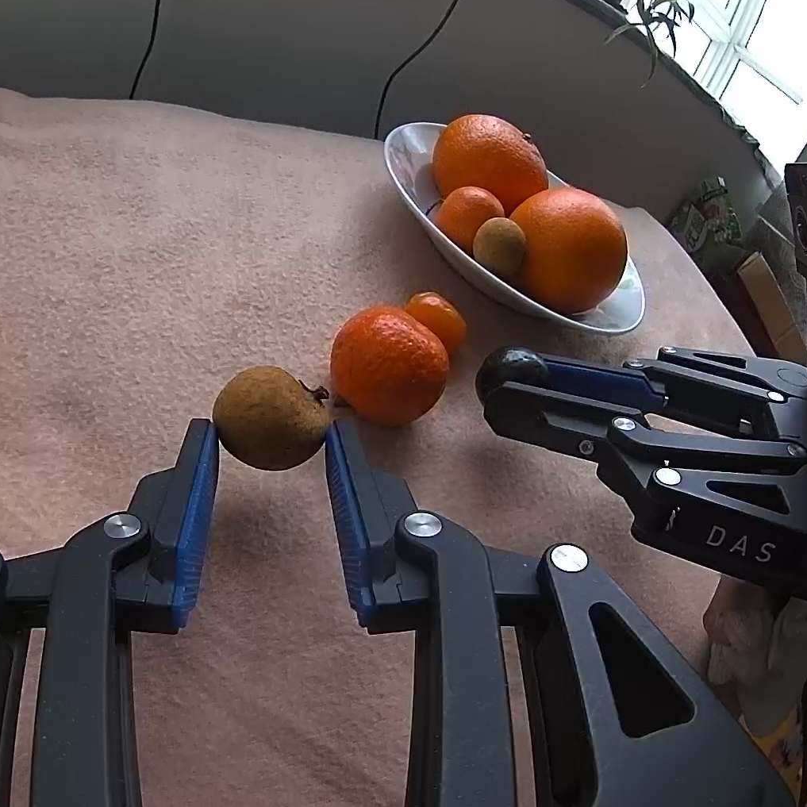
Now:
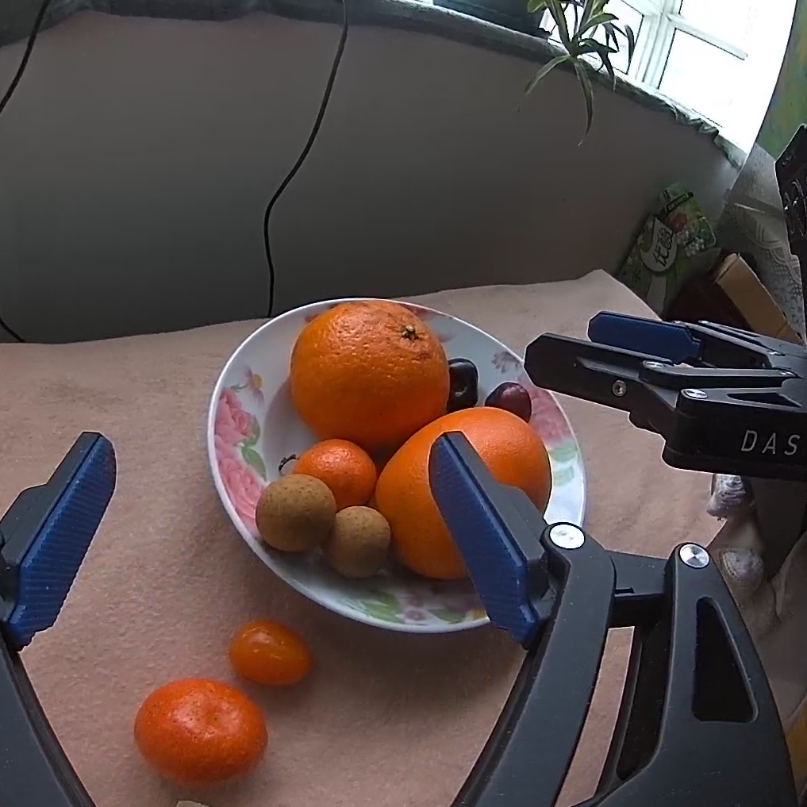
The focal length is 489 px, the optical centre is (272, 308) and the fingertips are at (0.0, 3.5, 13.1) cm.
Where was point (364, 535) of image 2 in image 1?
[511, 232]
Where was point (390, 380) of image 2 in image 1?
[517, 156]
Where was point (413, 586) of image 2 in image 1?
[531, 297]
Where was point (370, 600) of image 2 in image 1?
[510, 289]
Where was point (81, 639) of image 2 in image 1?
[268, 291]
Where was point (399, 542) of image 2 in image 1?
[529, 257]
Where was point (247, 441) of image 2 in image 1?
[407, 182]
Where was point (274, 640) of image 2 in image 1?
[441, 304]
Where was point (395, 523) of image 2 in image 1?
[527, 237]
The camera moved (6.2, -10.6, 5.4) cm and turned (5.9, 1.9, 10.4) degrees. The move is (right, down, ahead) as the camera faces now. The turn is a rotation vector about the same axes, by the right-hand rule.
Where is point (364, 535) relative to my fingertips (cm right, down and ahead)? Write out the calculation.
Same point in image 1: (511, 232)
Lens distortion: too large to triangulate
Depth by eye ~ 14.8 cm
Right of the camera ~ 3.1 cm
Down from the camera ~ 7.5 cm
Offset = (right, down, depth) - fingertips = (3.1, 7.5, 14.8) - (0.0, 3.5, 13.1) = (3.1, 4.0, 1.7) cm
Is that point where the fingertips would close? no
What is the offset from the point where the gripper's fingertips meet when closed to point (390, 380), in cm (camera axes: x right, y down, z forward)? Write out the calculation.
Same point in image 1: (517, 156)
Lens distortion: too large to triangulate
Depth by eye ~ 18.7 cm
Right of the camera = (x - centre x) * depth / focal length = (390 - 272) * 18.7 / 489 = 4.5 cm
Down from the camera = (y - centre y) * depth / focal length = (380 - 308) * 18.7 / 489 = 2.8 cm
Offset = (right, down, depth) - fingertips = (4.5, 2.8, 18.7) - (0.0, 3.5, 13.1) = (4.5, -0.7, 5.6) cm
Is that point where the fingertips would close? no
